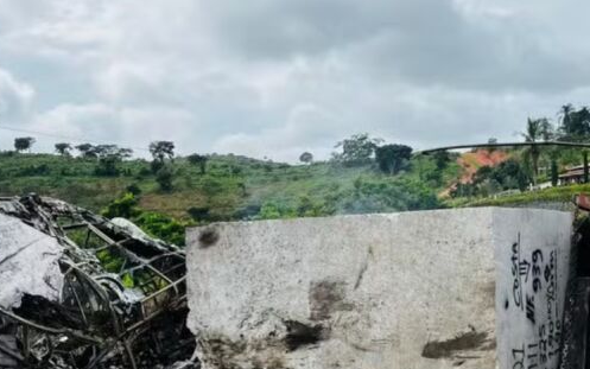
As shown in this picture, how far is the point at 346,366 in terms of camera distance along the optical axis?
6.14 m

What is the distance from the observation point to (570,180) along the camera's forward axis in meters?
29.4

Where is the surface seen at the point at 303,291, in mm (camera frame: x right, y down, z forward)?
(76, 945, 6416)

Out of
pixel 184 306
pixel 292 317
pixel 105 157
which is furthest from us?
pixel 105 157

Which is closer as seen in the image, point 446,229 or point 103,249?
point 446,229

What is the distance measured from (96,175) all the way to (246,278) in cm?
4631

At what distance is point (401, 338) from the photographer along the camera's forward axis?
5.81 m

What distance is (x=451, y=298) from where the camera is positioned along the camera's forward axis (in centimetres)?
553

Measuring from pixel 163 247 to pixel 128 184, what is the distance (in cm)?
3703

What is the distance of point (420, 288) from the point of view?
5.71 meters

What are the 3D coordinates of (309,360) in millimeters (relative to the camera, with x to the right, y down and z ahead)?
(127, 1553, 6377)

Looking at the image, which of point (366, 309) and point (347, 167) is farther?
point (347, 167)

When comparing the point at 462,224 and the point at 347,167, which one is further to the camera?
the point at 347,167

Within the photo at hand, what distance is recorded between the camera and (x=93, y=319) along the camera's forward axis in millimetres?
8474

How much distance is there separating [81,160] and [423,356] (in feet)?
185

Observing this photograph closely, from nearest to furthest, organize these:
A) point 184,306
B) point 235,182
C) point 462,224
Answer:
point 462,224
point 184,306
point 235,182

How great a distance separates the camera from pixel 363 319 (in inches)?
238

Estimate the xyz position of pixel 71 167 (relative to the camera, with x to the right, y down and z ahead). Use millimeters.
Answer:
(-15782, -1106, 53406)

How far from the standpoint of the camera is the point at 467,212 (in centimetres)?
547

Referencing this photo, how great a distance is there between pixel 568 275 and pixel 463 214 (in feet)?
4.97

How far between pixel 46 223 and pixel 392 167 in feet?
54.0

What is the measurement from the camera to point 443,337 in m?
5.56

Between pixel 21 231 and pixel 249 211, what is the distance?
14.3 meters
